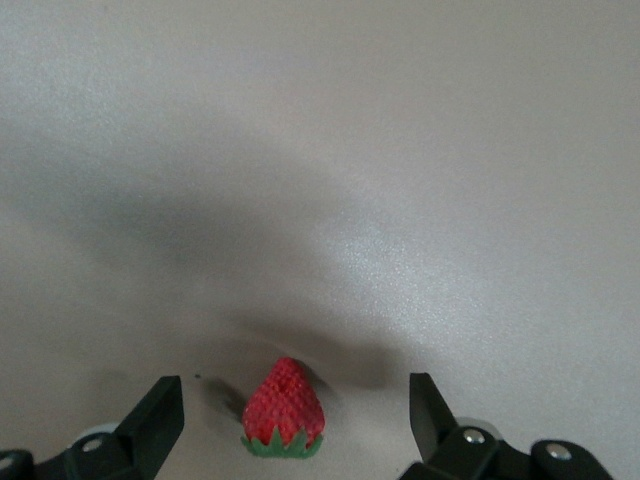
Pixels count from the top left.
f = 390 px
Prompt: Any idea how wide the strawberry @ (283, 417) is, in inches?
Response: 1in.

